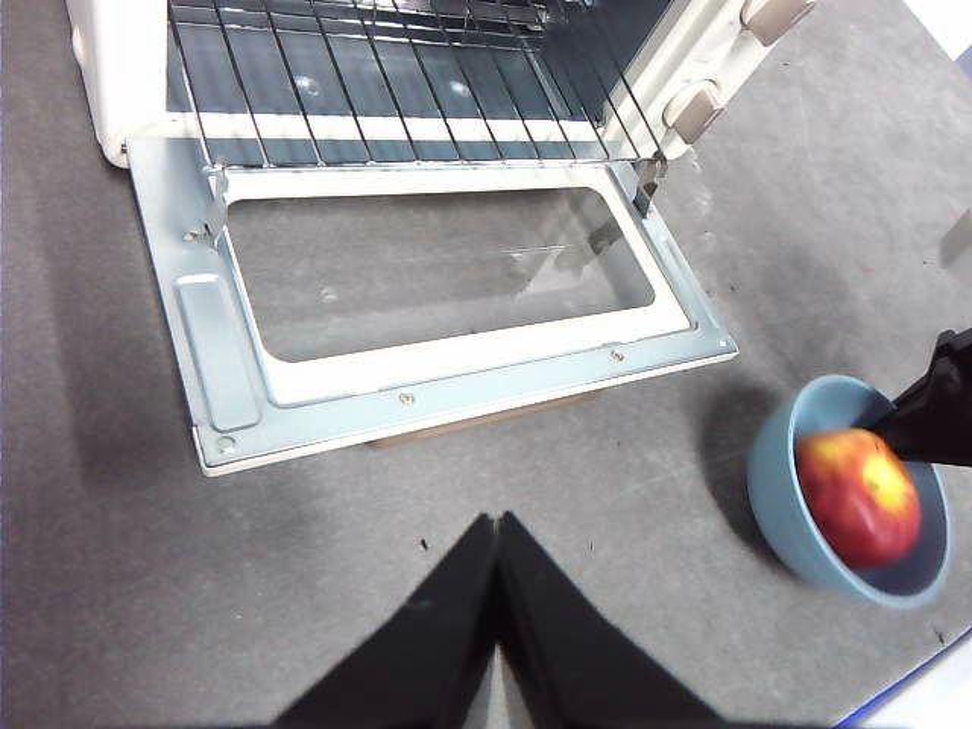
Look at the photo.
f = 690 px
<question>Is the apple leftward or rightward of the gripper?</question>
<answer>Right, that's it.</answer>
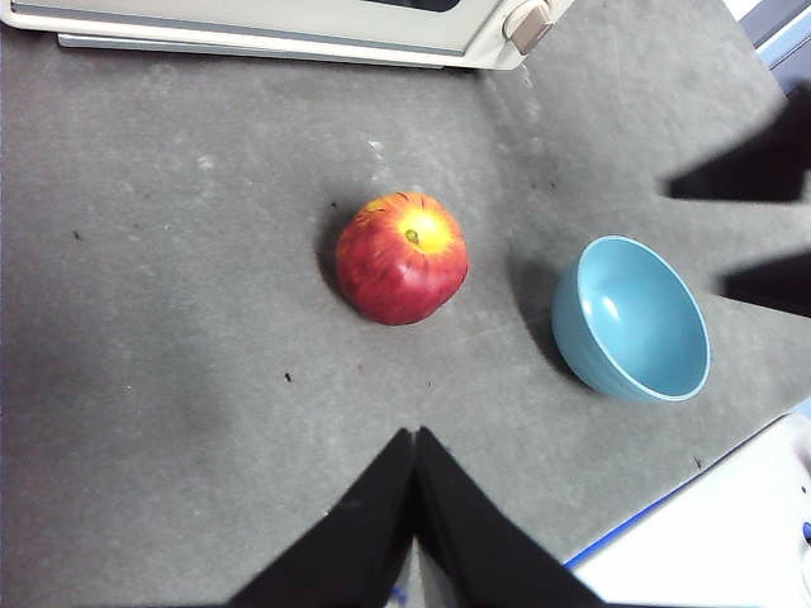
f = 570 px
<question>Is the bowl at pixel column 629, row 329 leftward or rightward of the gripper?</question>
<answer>Right, that's it.</answer>
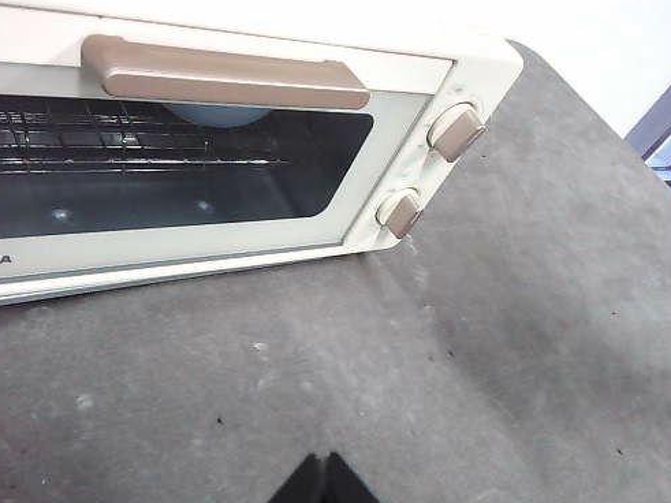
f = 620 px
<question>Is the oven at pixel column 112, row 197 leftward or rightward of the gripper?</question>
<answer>Left, that's it.</answer>
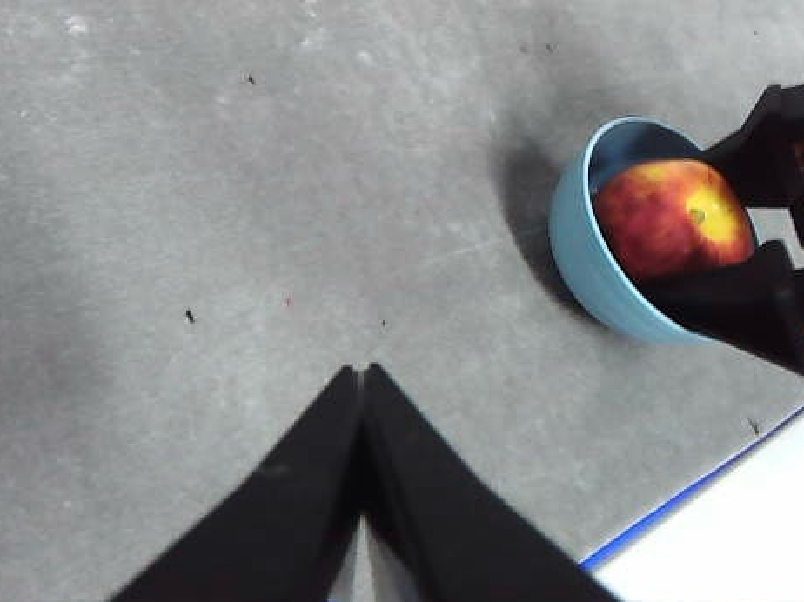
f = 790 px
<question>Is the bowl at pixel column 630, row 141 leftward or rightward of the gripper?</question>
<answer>Right, that's it.</answer>
